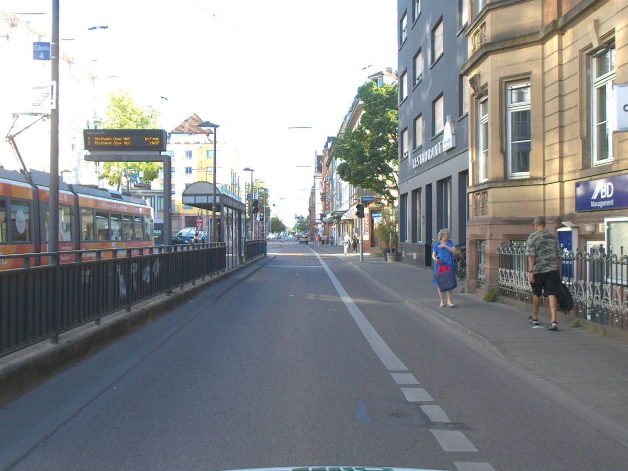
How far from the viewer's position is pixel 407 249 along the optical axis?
34.0m

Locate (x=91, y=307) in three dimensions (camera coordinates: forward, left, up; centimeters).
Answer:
(769, 271, -84)

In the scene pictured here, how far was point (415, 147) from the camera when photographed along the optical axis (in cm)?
2827

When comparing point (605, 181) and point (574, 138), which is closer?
point (605, 181)

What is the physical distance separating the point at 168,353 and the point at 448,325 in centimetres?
529

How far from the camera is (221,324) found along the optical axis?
1121cm

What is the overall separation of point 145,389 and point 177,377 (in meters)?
0.55

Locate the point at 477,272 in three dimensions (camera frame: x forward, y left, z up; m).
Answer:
(16.07, -4.12, -0.90)

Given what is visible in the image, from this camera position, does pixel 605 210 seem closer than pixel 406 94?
Yes

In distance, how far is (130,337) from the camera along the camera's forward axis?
8.94m

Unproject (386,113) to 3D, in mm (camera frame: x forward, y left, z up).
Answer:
(42351, -4833, 7786)

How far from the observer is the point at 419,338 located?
9.91m

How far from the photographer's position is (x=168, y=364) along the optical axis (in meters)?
7.78

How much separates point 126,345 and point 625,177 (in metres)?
8.46

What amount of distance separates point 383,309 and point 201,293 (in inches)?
171

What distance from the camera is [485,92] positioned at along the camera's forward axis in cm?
1542

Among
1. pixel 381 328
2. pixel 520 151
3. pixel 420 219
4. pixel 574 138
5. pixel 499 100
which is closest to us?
pixel 381 328

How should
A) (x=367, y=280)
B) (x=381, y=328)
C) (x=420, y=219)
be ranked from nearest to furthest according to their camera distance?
(x=381, y=328)
(x=367, y=280)
(x=420, y=219)

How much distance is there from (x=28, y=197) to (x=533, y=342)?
15.1 m

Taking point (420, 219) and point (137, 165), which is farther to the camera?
point (420, 219)

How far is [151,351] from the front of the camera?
8.40m

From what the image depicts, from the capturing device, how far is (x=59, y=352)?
6.74 metres

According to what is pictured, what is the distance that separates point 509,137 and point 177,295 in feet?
31.5
